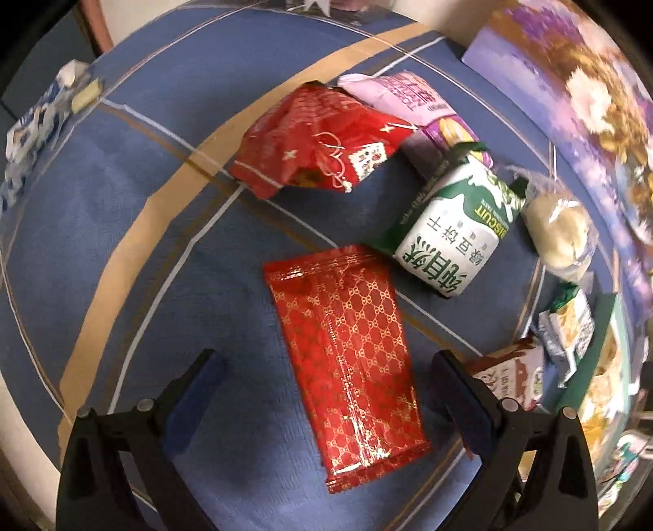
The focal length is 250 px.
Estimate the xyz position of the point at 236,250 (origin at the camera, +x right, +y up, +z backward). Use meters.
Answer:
(-0.044, 0.015, -0.118)

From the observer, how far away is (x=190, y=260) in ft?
0.374

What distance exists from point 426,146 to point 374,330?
0.100 m

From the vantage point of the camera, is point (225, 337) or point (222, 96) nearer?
point (225, 337)

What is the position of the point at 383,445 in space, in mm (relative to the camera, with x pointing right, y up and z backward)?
(29, -82, -103)

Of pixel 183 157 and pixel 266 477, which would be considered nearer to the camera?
pixel 266 477

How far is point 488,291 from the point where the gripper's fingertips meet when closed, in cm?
10.5

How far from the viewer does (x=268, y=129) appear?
0.085 metres

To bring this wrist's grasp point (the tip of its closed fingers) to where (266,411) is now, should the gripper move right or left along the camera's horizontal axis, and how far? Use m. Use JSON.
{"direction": "left", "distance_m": 0.028}

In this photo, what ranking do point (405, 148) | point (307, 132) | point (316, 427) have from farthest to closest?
point (405, 148) → point (316, 427) → point (307, 132)

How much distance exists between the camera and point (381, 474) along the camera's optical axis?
99 mm

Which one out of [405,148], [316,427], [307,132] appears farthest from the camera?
[405,148]

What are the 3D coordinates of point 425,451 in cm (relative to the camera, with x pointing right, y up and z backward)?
(5.4, -9.2, -10.4)

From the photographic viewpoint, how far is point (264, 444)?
10.3 cm

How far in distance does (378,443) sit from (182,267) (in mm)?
132

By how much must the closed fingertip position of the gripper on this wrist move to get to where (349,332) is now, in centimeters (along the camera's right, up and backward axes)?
(1.1, 1.1, 1.9)

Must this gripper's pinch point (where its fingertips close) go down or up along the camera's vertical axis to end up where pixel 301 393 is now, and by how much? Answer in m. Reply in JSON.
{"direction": "down", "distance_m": 0.018}

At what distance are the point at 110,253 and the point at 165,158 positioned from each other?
0.068 meters

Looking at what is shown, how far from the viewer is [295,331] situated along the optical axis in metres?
0.108

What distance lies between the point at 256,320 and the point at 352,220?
0.228ft

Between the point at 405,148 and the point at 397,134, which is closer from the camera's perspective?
the point at 397,134

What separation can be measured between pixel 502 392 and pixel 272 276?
5.28 inches

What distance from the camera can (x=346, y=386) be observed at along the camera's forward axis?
0.348ft

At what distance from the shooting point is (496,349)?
0.415 feet

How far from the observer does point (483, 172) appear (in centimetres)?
8.4

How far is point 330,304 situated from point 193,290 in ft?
0.224

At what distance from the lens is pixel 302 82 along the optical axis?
0.464 ft
